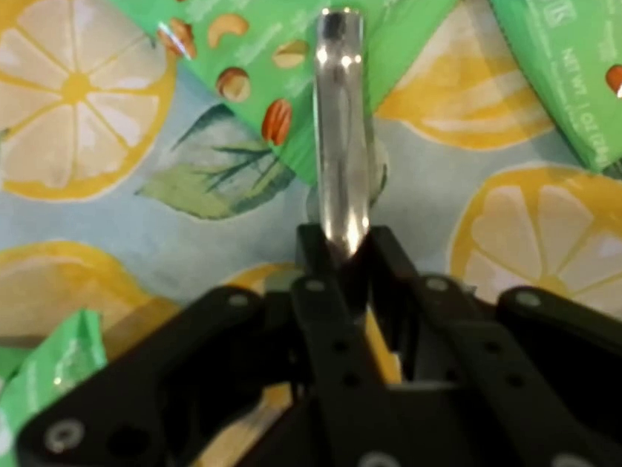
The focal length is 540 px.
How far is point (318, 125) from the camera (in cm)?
16.4
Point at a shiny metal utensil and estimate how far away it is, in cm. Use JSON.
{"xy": [344, 146], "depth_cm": 16.1}
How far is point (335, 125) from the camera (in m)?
0.16
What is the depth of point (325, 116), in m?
0.16
